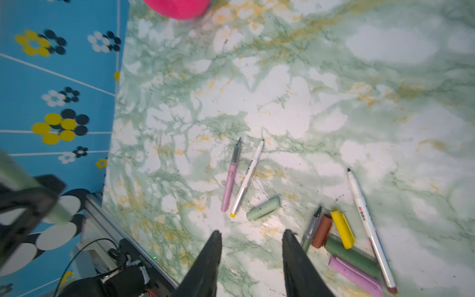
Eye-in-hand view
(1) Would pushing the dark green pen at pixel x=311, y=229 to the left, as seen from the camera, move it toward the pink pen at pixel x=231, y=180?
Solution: yes
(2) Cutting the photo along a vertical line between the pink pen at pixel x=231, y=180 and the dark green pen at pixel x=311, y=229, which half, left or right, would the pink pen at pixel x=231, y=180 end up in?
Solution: left
